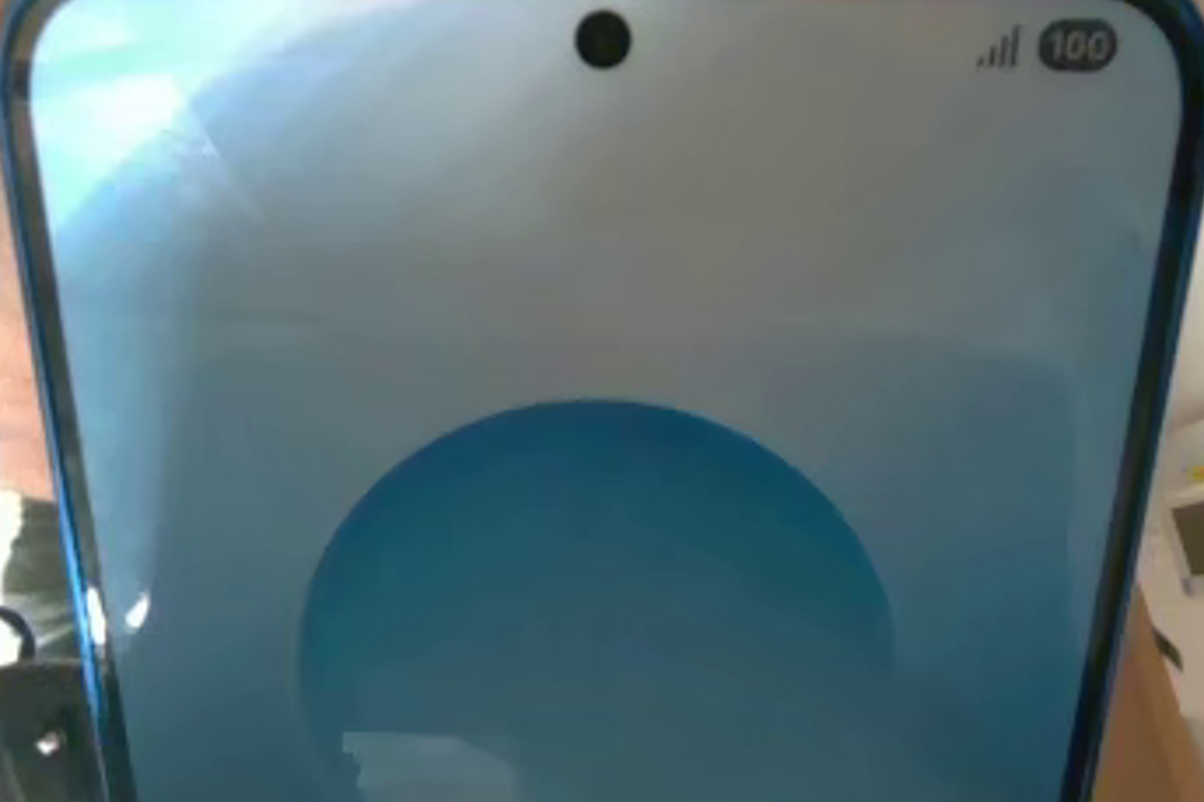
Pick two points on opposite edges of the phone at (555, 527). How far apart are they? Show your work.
Real size: about 7.6 cm
Edge pixels: (68, 527), (1139, 527)
Apparent size = 1139 - 68 = 1071 px
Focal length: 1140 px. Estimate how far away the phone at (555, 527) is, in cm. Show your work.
Depth = focal length * real size / apparent size = 1140 * 7.6 / 1071 = 8.1 cm
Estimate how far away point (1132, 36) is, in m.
0.069
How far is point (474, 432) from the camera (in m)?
0.079
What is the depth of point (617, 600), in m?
0.083
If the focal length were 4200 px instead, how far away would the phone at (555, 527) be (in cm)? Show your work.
Depth = focal length * real size / apparent size = 4200 * 7.6 / 1071 = 29.8 cm
